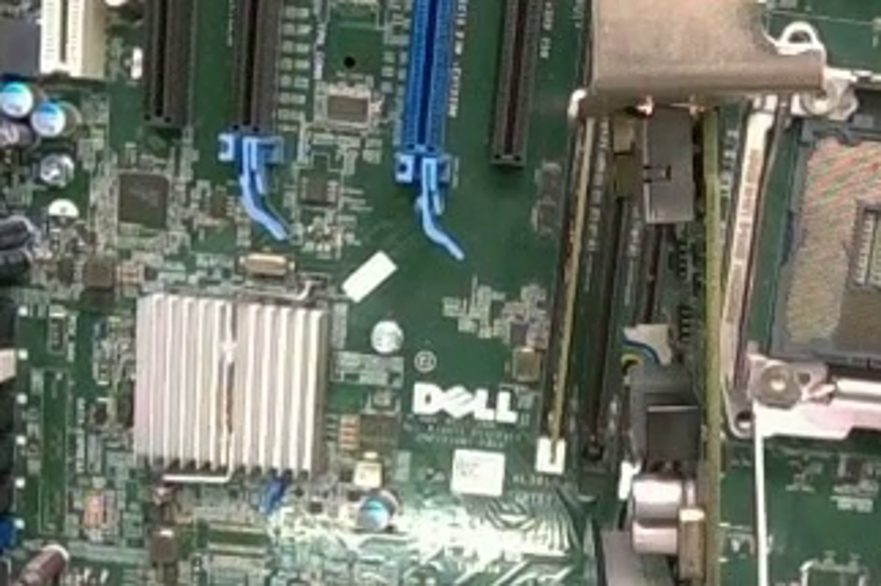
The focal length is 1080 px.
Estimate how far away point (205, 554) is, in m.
0.277
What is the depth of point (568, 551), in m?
0.282
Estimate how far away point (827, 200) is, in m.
0.265
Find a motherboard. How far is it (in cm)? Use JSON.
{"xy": [410, 317], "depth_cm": 26.8}
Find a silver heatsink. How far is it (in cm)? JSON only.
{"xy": [227, 372], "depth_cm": 26.3}
